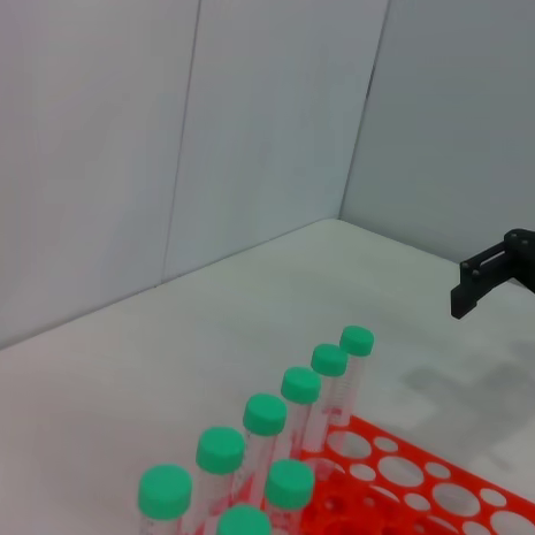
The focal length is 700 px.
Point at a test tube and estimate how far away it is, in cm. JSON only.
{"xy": [165, 488], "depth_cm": 27.8}
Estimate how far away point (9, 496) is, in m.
0.41
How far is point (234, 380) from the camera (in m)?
0.57
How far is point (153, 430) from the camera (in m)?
0.49
